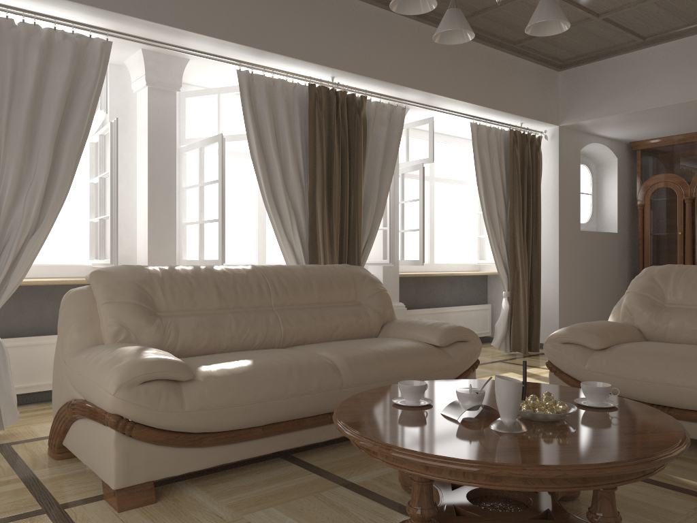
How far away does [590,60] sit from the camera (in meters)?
5.84

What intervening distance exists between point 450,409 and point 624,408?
64 cm

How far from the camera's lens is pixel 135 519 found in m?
2.15

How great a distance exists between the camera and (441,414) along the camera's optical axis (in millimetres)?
2069

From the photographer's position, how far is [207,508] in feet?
7.35

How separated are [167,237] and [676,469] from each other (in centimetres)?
323

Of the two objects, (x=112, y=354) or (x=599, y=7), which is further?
(x=599, y=7)

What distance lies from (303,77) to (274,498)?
9.71 ft

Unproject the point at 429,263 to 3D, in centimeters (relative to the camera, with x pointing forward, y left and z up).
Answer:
(642, -87, -2)

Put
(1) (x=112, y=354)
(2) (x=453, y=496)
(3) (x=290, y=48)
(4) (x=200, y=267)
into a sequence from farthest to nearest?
(3) (x=290, y=48)
(4) (x=200, y=267)
(1) (x=112, y=354)
(2) (x=453, y=496)

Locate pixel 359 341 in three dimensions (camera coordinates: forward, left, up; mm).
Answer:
(3283, -57, -435)

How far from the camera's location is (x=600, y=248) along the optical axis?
668 centimetres

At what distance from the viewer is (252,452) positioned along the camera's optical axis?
8.43 feet

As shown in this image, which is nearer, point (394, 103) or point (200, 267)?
point (200, 267)

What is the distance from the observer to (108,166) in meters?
4.22

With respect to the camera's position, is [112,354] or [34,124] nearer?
[112,354]

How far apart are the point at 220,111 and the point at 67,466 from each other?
9.08ft

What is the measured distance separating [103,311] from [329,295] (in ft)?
4.23

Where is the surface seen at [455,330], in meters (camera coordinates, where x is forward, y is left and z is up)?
(3.40, -0.60, -0.39)

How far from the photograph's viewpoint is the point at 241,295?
3.20m

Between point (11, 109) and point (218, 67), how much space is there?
1.52 m

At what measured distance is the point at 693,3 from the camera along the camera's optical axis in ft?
15.2

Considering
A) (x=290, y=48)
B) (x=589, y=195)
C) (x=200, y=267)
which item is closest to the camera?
(x=200, y=267)
